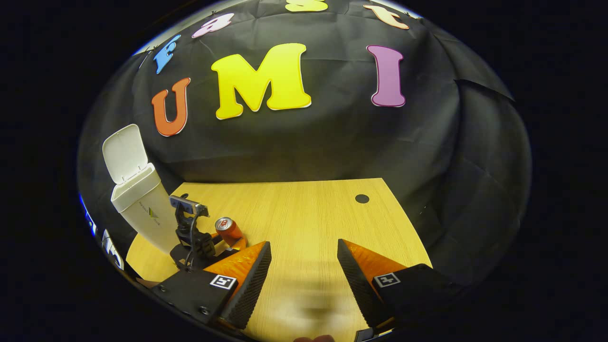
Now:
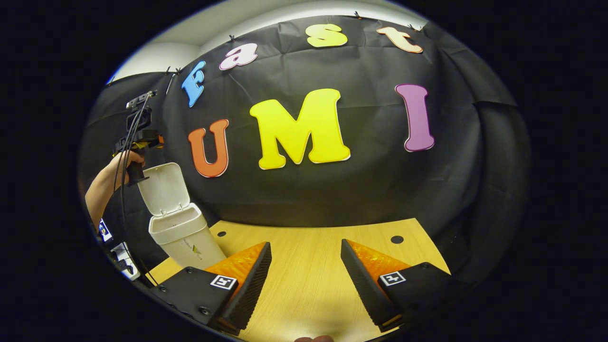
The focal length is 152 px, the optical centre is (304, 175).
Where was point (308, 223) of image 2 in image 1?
[268, 178]
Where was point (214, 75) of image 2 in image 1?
[185, 43]
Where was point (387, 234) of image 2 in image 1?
[352, 192]
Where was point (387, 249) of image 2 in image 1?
[351, 209]
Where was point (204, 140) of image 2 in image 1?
[166, 100]
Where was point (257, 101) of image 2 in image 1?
[220, 58]
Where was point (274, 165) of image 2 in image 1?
[231, 114]
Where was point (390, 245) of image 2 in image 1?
[354, 205]
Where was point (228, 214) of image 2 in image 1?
[189, 174]
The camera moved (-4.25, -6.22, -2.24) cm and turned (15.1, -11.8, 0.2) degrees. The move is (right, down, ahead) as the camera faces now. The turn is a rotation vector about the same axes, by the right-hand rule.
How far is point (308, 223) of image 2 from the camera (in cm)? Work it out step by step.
Match in image 1: (268, 178)
Lens distortion: too large to triangulate
Estimated depth ≈ 66.8 cm
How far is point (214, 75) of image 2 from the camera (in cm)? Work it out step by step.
Match in image 1: (185, 43)
Lens distortion: too large to triangulate
Estimated depth ≈ 50.8 cm
